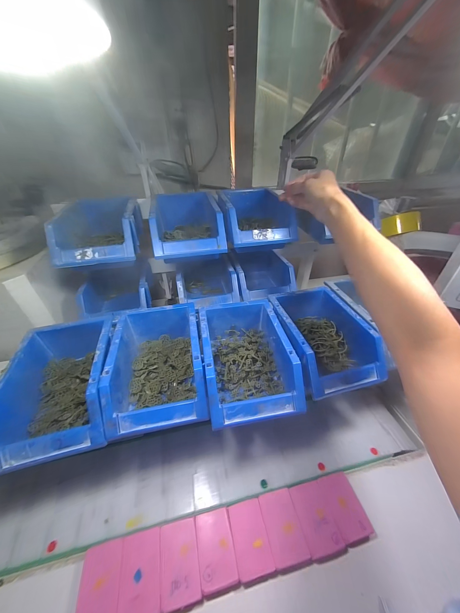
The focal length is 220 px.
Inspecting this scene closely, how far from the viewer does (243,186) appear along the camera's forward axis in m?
0.787

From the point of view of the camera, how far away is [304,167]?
48.7 cm

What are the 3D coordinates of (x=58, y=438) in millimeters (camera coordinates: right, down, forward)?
(-197, 152, 253)

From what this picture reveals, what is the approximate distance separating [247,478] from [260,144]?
0.887 meters

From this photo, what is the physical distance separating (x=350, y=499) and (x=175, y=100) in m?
0.901

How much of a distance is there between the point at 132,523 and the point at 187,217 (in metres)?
0.528

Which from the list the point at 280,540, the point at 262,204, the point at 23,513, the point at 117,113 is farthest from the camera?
the point at 117,113

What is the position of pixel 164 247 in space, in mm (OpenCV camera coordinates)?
(-109, -99, 368)

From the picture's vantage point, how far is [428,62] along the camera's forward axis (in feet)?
2.237

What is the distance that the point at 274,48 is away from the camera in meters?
0.617

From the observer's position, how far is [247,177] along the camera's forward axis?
0.777m

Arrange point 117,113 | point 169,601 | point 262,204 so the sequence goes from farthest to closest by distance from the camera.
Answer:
point 117,113 → point 262,204 → point 169,601

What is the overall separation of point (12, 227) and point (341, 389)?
2.150 ft

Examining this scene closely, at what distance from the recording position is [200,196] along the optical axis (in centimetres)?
47.7

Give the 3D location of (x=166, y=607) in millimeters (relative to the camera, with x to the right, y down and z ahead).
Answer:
(-68, 325, 239)

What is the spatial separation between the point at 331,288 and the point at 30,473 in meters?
0.583

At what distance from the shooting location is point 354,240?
0.928ft

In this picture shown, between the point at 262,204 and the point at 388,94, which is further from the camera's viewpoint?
the point at 388,94

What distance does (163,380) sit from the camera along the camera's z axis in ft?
1.102

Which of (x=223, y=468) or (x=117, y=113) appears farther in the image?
(x=117, y=113)

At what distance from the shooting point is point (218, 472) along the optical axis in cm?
34.4

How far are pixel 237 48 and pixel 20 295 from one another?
0.798 m

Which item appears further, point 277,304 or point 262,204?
point 262,204
